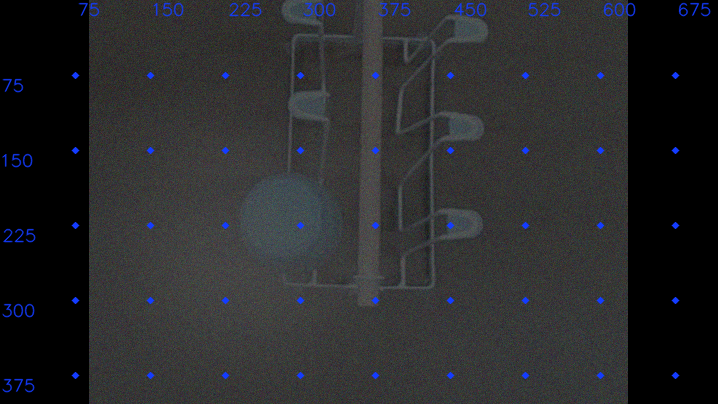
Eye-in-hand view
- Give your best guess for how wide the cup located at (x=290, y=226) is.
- 7 centimeters
